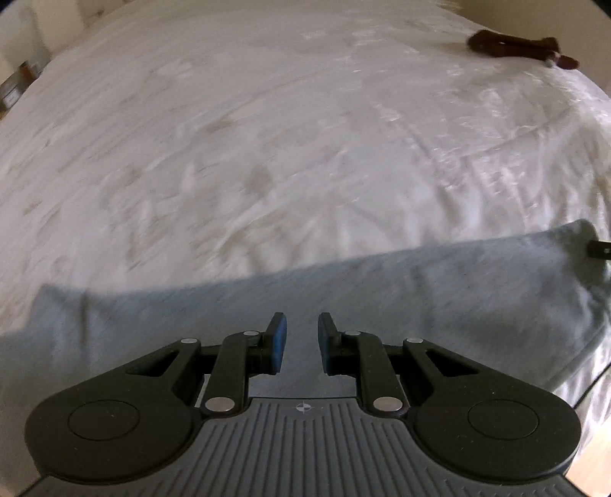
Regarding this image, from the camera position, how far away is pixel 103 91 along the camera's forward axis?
1.357 ft

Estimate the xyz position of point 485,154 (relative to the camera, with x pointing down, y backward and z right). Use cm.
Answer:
(-12.7, -27.8, 21.9)

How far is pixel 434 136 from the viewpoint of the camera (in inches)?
11.44

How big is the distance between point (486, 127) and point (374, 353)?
0.376 metres

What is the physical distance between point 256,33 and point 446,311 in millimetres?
633

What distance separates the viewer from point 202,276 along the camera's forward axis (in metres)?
0.219

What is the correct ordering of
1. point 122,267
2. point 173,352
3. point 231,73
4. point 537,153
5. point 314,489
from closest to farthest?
point 314,489 → point 173,352 → point 122,267 → point 537,153 → point 231,73

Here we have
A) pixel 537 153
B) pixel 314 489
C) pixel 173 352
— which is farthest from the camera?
pixel 537 153

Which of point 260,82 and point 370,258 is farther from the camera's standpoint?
point 260,82

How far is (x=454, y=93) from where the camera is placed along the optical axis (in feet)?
1.108

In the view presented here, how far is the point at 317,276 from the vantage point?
214 millimetres

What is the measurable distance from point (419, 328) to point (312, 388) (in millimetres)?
87

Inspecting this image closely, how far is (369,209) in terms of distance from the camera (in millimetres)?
246

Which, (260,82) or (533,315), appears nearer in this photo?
(533,315)

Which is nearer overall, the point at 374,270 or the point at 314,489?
the point at 314,489

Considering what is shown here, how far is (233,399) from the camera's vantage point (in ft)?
0.202

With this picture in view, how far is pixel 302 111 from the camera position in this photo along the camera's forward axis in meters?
0.314

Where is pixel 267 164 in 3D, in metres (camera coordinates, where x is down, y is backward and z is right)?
(-0.095, -0.275, -0.040)

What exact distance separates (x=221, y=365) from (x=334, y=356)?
0.040 m

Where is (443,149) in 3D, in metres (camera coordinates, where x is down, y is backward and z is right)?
(-0.125, -0.281, 0.157)

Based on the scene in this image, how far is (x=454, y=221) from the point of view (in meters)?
0.238

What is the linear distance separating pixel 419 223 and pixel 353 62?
0.327m

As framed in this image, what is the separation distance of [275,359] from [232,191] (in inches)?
7.96
